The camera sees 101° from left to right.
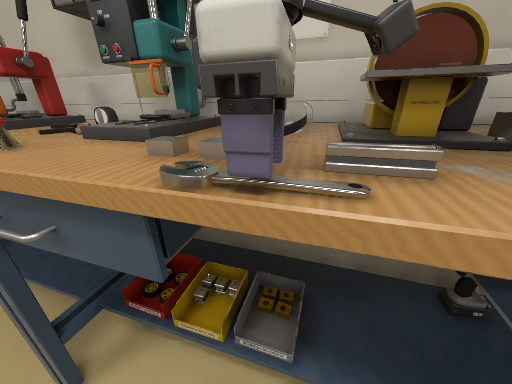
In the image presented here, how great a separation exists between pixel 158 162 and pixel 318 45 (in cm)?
68.1

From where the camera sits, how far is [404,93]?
14.29 inches

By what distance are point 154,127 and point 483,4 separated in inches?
34.96

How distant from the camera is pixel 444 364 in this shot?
0.602 meters

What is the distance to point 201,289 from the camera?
0.800 metres

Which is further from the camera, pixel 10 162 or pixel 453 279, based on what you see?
pixel 453 279

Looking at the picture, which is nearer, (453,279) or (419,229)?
(419,229)

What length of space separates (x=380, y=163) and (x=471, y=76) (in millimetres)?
291

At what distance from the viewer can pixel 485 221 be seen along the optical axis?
0.144 meters

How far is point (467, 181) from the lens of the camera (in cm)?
21.3

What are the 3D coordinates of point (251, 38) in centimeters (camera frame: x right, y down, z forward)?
(-0.3, -8.9, 12.3)

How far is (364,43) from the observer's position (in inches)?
25.79

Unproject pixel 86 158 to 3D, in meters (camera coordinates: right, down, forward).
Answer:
(-0.262, -0.052, 0.327)

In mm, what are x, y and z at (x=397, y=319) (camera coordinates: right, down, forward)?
(485, 437, 726)

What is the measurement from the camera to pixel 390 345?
2.133ft

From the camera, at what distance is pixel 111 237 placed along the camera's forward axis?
294 millimetres

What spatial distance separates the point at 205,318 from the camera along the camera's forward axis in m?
0.738

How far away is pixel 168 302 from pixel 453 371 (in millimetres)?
874

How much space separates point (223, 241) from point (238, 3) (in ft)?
3.673

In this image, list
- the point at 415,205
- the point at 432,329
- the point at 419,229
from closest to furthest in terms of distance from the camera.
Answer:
the point at 419,229 → the point at 415,205 → the point at 432,329

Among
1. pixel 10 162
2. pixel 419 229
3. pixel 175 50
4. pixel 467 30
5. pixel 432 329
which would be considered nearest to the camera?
pixel 419 229

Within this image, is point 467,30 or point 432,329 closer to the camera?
point 467,30

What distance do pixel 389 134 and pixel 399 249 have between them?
0.328 m
